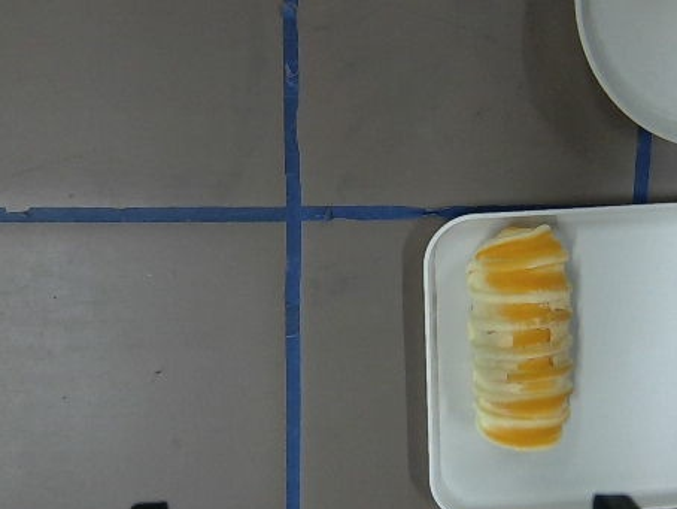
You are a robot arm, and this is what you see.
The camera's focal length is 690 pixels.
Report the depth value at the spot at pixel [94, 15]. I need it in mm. 442 mm, roughly.
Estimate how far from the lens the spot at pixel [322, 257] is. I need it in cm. I'd say 47.2 cm.
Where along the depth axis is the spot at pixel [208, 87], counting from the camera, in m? Its depth is about 0.452 m.
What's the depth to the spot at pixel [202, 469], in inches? Roughly 19.2 in.
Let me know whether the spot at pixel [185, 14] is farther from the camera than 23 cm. yes
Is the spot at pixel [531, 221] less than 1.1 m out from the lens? yes
